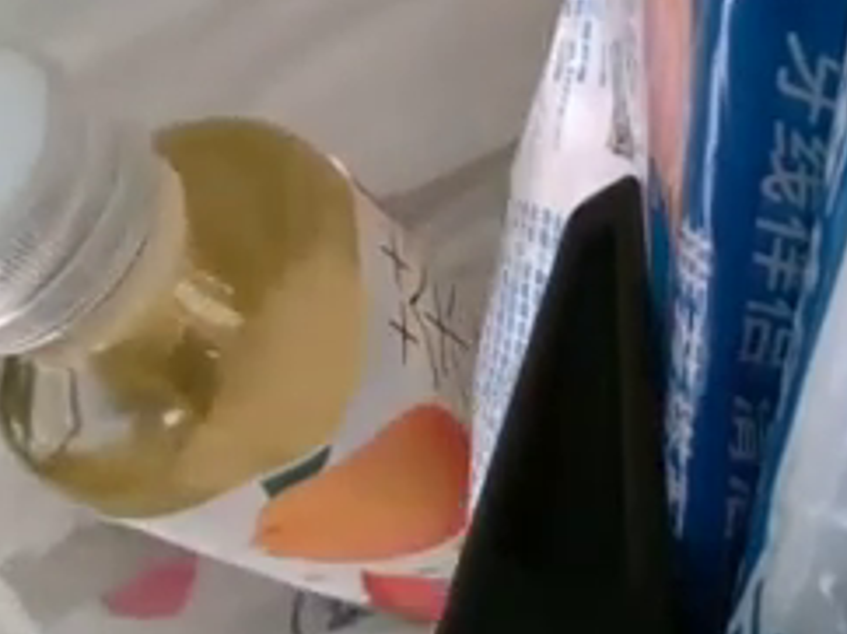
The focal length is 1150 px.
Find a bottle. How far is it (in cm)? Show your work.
Position in the image: (204, 313)
Edges: (98, 509), (231, 121)
Apparent span = √((231 − 98)² + (509 − 121)²) = 410 px
True span ≈ 6.4 cm
Distance = focal length × true span ÷ apparent span = 1150 × 6.4 ÷ 410 = 18.0 cm
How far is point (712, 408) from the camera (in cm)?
7.6
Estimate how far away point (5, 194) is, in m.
0.143
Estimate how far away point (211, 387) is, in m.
0.172
